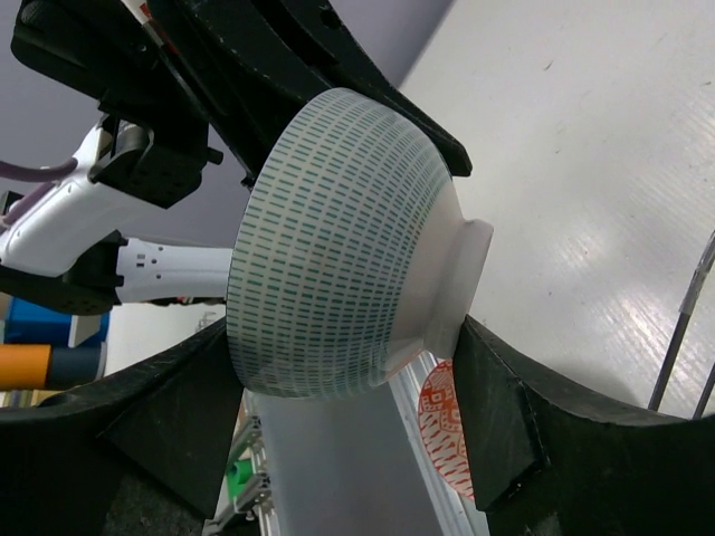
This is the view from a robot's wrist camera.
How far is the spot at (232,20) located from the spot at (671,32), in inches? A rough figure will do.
15 in.
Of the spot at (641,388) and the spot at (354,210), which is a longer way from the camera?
The spot at (641,388).
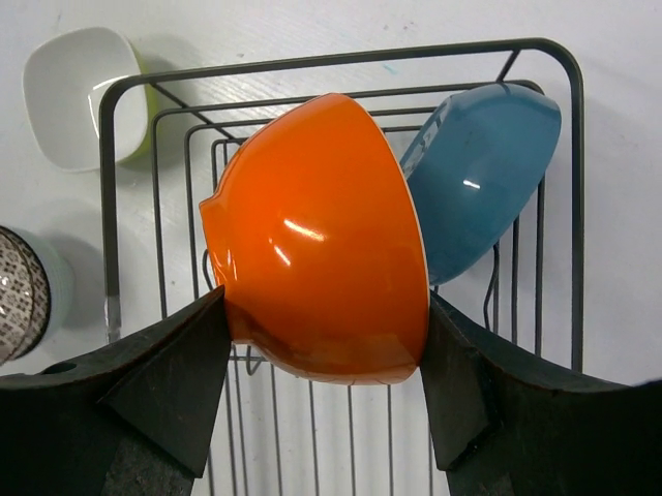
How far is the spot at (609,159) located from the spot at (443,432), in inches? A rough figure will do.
11 in.
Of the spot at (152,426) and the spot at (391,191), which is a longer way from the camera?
The spot at (391,191).
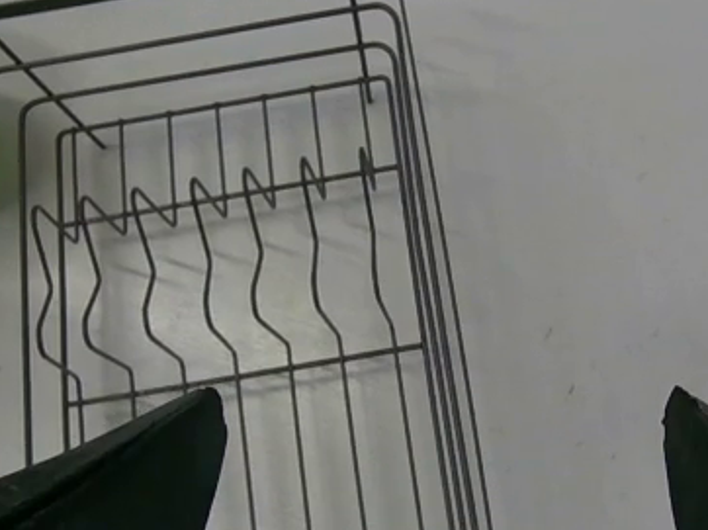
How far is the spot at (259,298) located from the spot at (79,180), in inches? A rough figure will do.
6 in.
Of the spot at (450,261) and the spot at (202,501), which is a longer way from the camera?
The spot at (450,261).
